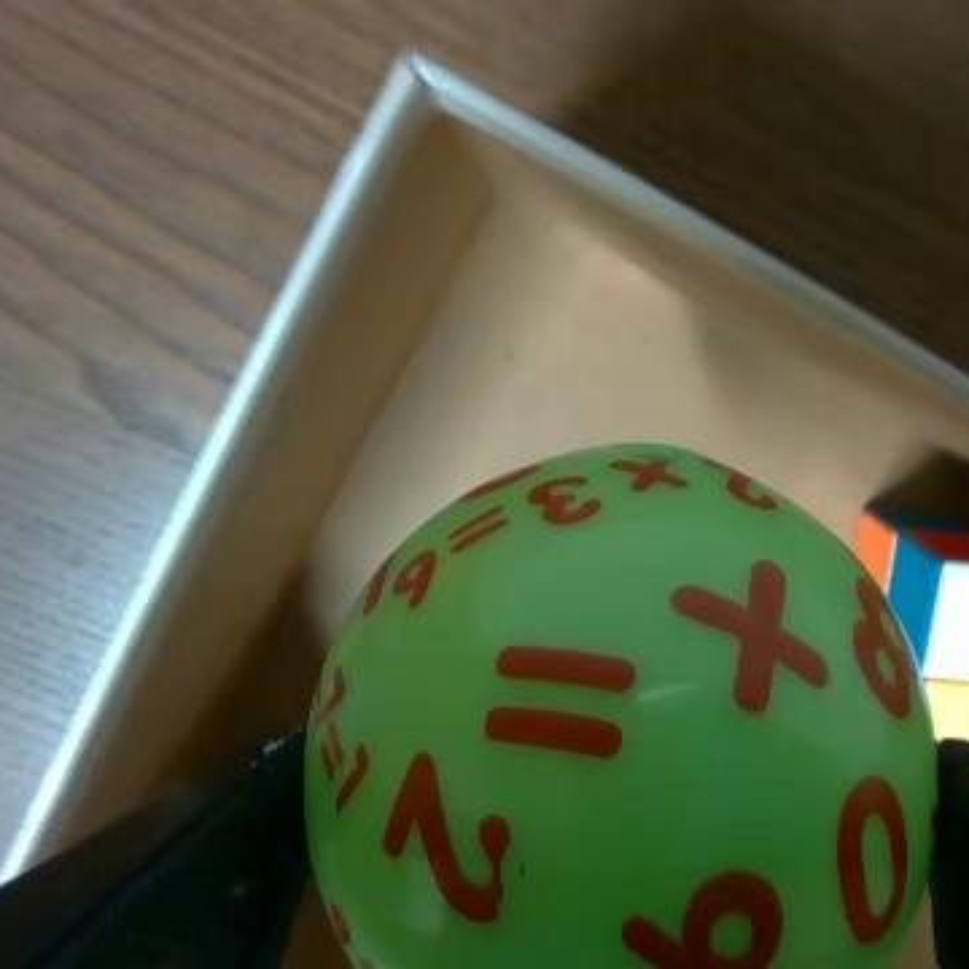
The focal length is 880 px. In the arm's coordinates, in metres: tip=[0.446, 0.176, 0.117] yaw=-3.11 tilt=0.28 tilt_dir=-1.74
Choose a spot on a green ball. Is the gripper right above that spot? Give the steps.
Green ball: pixel (617, 752)
Spot straight below the gripper: (611, 801)
Error right in the image ≈ 0.000 m
Error up in the image ≈ 0.017 m
Image right, in the arm's axes = (cos(yaw), sin(yaw)) = (cos(-3.11), sin(-3.11)) = (-1.000, -0.032)
Image up, in the arm's axes = (-sin(yaw), cos(yaw)) = (0.032, -1.000)
Move = error right × image right + error up × image up = 0.000 × (-1.000, -0.032) + 0.017 × (0.032, -1.000) = (0.001, -0.017) m
Goal = tip + move = (0.446, 0.176) + (0.001, -0.017) = (0.447, 0.159) m
Distance to move = √(0.001² + (-0.017)²) = 0.017 m
Lined up (within 0.02 m)? 0.017 < 0.02, so yes
